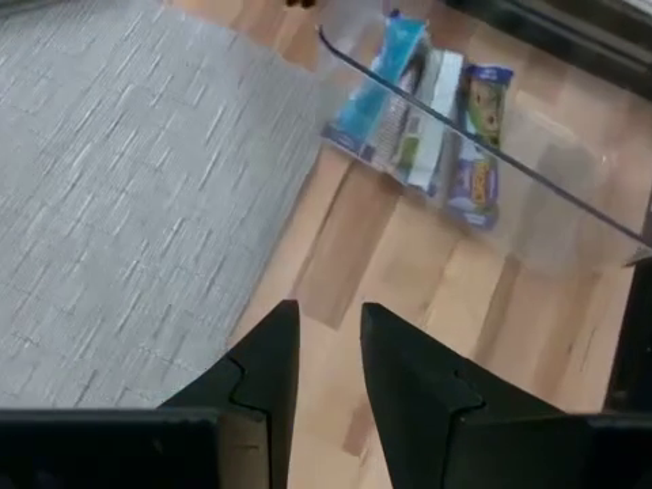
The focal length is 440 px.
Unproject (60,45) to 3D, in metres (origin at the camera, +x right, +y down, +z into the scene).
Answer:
(-0.201, -0.151, 0.318)

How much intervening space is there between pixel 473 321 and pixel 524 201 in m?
0.11

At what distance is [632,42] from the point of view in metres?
0.37

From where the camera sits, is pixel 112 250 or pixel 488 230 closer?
pixel 112 250

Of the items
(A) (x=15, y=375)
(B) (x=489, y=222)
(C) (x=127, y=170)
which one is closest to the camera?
(A) (x=15, y=375)

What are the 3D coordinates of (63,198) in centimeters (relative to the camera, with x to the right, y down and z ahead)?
(-17.8, -3.1, 28.5)

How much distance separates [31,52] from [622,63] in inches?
18.77

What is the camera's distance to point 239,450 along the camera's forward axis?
0.05 meters

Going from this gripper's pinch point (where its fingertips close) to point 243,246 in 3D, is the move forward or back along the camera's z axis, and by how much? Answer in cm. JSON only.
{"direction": "forward", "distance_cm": 18.9}

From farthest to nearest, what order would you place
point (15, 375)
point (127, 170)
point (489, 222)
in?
point (489, 222) > point (127, 170) > point (15, 375)

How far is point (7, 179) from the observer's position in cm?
28.1

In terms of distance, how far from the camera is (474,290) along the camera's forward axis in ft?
1.07

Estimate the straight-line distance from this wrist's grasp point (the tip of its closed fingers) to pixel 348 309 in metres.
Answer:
0.19

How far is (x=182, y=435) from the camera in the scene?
34 millimetres

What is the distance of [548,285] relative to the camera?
0.34 m

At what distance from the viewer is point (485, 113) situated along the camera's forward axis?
1.149 ft

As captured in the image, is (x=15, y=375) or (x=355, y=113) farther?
(x=355, y=113)

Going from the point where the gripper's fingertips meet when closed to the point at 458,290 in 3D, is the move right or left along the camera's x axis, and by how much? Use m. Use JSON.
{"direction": "right", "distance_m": 0.092}

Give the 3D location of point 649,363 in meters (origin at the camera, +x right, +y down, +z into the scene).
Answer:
(0.230, 0.085, 0.325)

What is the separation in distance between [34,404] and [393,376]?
0.872ft

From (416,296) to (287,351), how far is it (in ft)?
0.81

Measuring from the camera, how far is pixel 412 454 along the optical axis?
73mm

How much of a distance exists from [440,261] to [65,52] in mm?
320

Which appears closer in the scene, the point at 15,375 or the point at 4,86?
the point at 15,375

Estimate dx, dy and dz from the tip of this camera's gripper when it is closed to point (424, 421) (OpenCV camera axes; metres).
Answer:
(0.012, 0.007, -0.043)

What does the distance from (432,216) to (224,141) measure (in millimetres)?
164

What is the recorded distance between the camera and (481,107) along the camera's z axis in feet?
1.15
